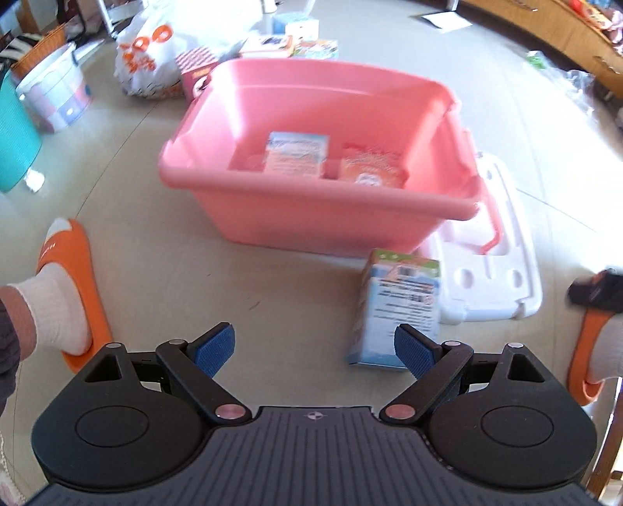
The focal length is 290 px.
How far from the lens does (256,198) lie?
0.234 metres

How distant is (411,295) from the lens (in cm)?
25.9

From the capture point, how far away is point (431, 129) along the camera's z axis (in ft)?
0.976

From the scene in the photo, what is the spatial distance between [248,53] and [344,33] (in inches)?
14.54

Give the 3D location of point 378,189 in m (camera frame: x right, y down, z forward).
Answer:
(0.044, -0.048, 0.194)

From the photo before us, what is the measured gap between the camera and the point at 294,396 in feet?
0.937

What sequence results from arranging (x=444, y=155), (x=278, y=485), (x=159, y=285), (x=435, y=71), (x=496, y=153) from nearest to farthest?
(x=278, y=485), (x=444, y=155), (x=159, y=285), (x=496, y=153), (x=435, y=71)

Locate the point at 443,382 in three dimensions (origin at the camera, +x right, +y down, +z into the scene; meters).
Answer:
(0.037, 0.035, 0.071)

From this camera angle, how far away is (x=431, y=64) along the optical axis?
22.06 inches

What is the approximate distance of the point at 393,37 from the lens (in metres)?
0.614

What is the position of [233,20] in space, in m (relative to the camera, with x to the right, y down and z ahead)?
(-0.155, -0.456, 0.399)

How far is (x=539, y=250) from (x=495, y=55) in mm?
777

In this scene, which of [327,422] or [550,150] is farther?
[550,150]

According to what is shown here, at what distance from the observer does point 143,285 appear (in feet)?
1.074

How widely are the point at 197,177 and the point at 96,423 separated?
185 millimetres

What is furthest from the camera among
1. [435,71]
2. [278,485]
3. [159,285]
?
[435,71]

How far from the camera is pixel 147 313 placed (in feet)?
1.030

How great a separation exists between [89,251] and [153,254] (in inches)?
4.86

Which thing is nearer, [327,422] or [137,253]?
[327,422]

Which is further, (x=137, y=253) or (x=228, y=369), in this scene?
(x=137, y=253)

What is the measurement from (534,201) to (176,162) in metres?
0.544

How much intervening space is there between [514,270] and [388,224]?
0.223 m

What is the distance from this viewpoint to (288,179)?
19.5 cm
